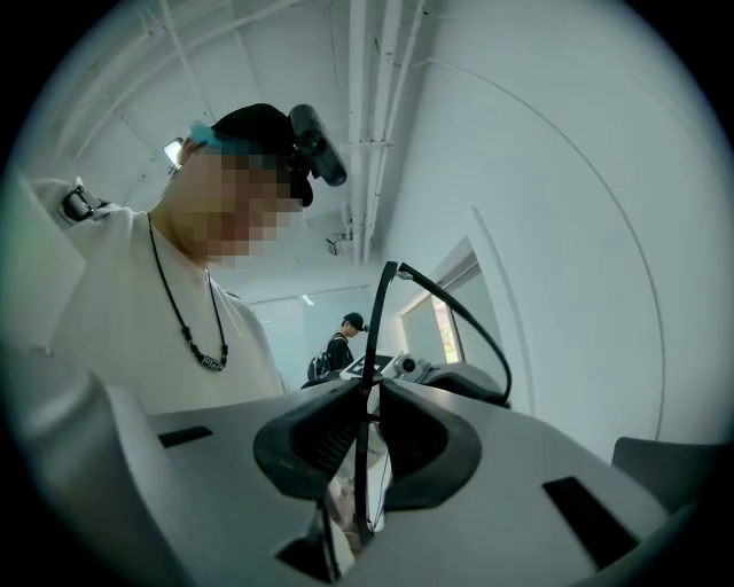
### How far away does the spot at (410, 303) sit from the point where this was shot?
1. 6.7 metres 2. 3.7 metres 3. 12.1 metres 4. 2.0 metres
4

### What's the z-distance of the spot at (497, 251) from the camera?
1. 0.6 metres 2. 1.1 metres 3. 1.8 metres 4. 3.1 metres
1

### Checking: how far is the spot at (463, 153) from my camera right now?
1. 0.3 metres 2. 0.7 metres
2

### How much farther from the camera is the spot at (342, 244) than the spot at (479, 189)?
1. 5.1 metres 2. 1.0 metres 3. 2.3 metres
3

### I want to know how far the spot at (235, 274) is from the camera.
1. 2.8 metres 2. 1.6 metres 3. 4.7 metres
1

